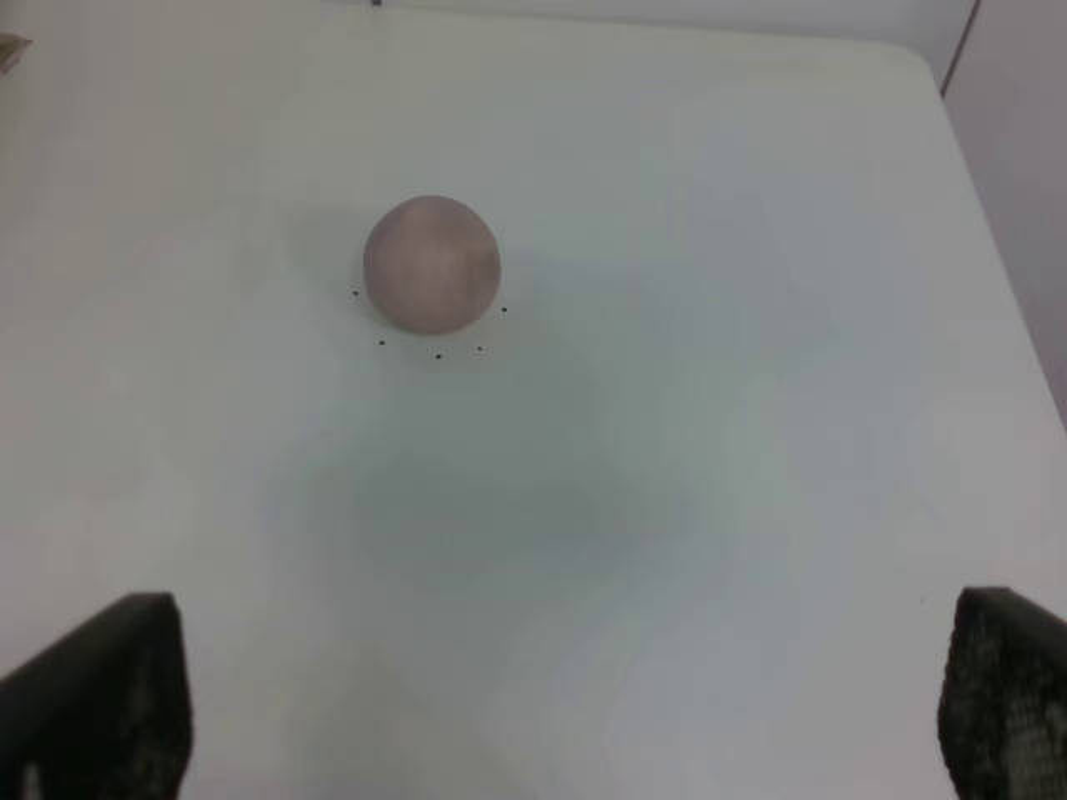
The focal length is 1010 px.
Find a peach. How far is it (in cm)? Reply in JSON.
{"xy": [432, 264], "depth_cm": 40.0}
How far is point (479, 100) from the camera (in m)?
0.56
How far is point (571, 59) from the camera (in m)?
0.59
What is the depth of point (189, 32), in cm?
57.9
